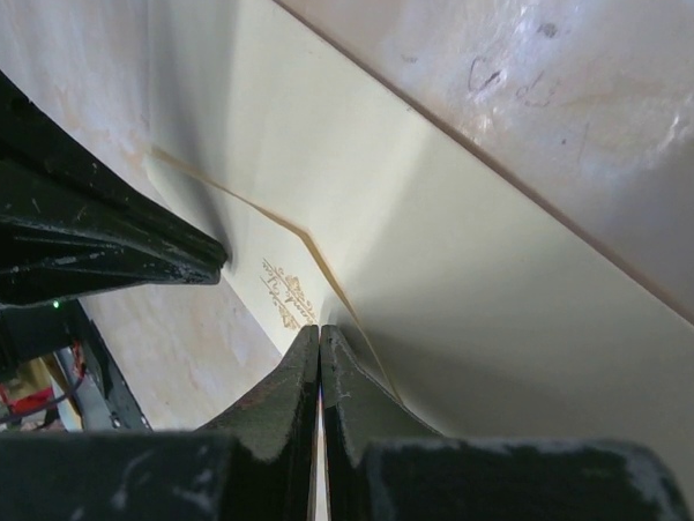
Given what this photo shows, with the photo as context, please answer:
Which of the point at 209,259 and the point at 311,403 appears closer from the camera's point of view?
the point at 311,403

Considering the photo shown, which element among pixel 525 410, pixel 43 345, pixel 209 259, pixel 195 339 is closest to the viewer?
pixel 525 410

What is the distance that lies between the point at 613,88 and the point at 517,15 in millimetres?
20

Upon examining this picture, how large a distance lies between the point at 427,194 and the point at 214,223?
0.11 metres

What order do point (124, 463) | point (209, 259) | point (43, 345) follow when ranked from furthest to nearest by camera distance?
point (43, 345)
point (209, 259)
point (124, 463)

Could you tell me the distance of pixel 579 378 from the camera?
92 mm

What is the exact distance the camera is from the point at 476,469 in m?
0.03

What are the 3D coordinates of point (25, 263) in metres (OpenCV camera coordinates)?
(-0.108, 0.001, 0.164)

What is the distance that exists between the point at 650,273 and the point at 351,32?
0.251ft

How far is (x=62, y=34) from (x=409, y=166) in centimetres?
26.6

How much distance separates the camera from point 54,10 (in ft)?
0.91

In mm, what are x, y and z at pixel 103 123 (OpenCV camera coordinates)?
(-132, -75, 268)

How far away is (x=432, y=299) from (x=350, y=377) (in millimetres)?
27

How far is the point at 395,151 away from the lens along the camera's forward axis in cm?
10.9

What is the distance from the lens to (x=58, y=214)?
14.7 cm

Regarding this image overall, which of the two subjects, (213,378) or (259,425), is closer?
(259,425)

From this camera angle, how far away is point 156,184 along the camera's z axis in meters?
0.23

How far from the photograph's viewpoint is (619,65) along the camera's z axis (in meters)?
0.07

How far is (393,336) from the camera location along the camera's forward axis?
130mm

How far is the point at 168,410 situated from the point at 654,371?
34.4cm

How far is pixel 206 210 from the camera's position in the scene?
7.71 inches

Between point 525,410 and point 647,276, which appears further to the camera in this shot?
point 525,410

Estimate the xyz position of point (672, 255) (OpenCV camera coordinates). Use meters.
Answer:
(0.048, -0.001, 0.075)
